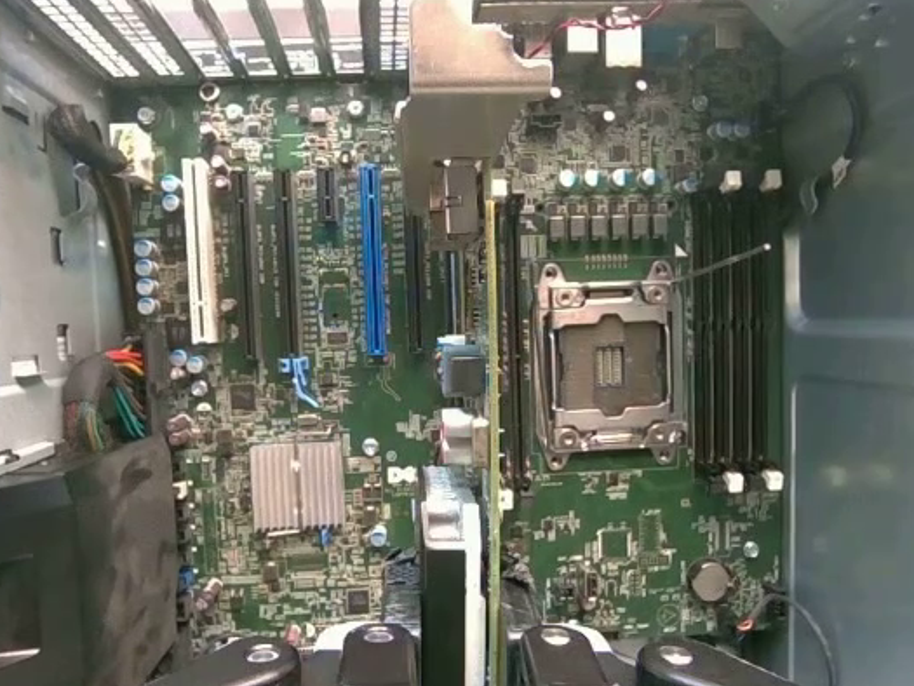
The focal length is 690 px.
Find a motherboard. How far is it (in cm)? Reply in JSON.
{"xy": [315, 321], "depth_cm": 33.7}
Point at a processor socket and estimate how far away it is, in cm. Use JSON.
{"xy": [606, 361], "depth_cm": 34.3}
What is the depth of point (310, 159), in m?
0.333
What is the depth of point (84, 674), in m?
0.229
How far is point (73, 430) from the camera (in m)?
0.265
